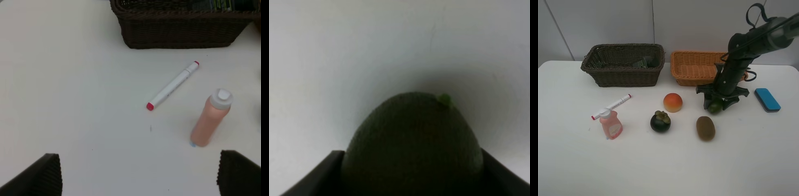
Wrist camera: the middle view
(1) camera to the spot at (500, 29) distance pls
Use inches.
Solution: Close to 4.7 inches.
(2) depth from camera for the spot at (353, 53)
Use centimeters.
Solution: Estimated at 12.7 centimeters.
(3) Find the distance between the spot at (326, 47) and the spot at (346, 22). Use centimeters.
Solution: Around 1.7 centimeters, point to point.
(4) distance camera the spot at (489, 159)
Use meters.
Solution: The camera is 0.113 meters from the spot at (489, 159).
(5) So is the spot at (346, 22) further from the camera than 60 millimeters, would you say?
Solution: Yep
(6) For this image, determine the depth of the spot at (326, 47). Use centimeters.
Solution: Depth: 12.6 centimeters.
